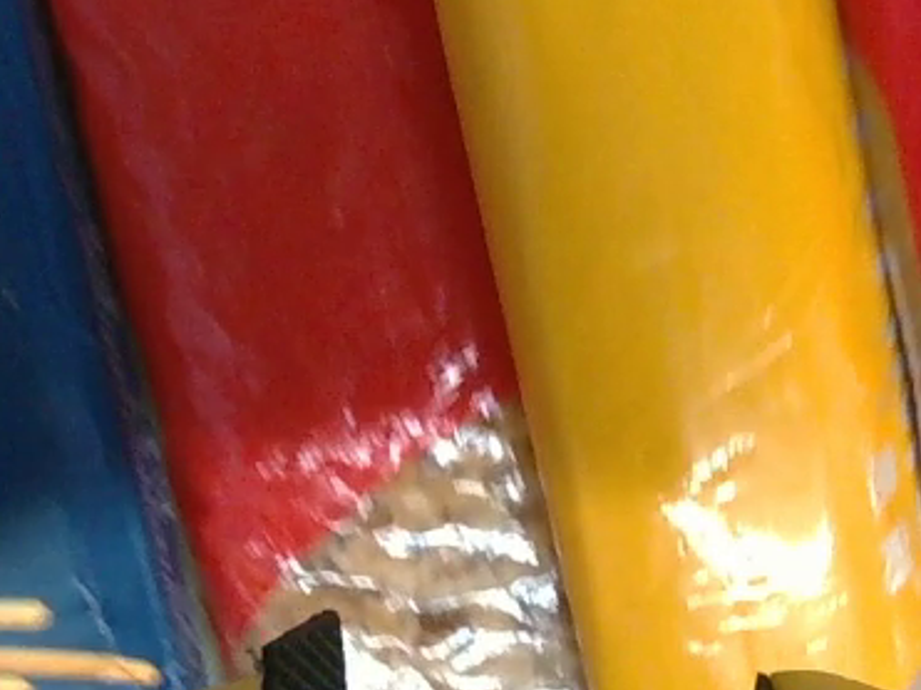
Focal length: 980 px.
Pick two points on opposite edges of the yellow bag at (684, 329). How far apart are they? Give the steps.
Real size ≈ 5.4 cm
Opposite edges: (517, 365), (884, 286)
Size in pixels = √((884 − 517)² + (365 − 286)²) = 375 px
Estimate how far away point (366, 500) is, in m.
0.14
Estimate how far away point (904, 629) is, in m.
0.15
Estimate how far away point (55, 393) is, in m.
0.12
